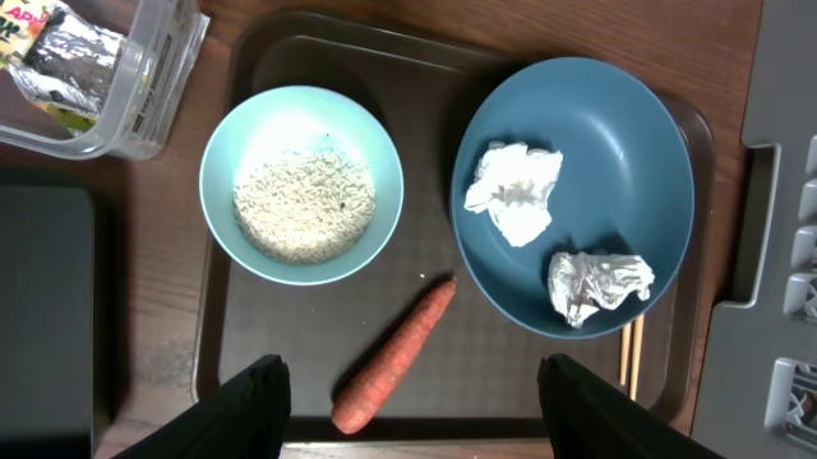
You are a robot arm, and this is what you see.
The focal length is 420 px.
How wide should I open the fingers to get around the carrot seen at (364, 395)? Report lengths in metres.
0.022 metres.
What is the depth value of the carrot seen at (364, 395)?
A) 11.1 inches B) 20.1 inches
A
